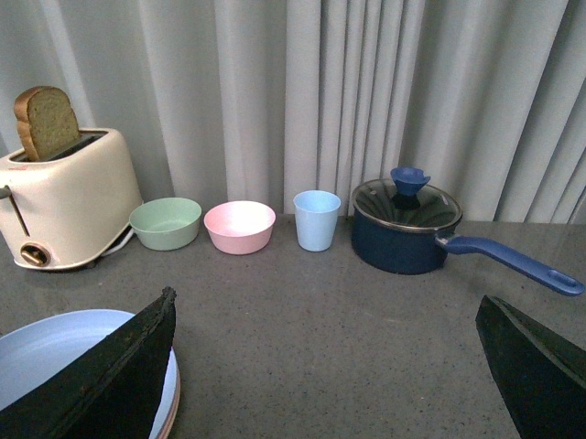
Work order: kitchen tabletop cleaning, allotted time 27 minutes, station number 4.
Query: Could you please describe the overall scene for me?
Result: A dark grey tabletop holds a cream toaster with a slice of bread, a green bowl, a pink bowl, a blue cup and a dark blue pot with a lid, all lined up towards the back. A pale blue plate sits at the front left, partly hidden by one of the dark gripper fingers. Light grey curtains hang behind the table.
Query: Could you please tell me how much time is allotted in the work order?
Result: The allotted time is 27 minutes.
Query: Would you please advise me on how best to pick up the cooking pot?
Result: Grip it by its long handle.
Query: Between the spot at column 344, row 108 and the point at column 174, row 395, how far is it (mm)? Leave out the unit.
Result: 473
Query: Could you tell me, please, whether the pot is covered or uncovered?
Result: Covered with a lid.
Query: Distance of the point at column 174, row 395 from the lens (mm)? Leave out the unit.
Result: 327
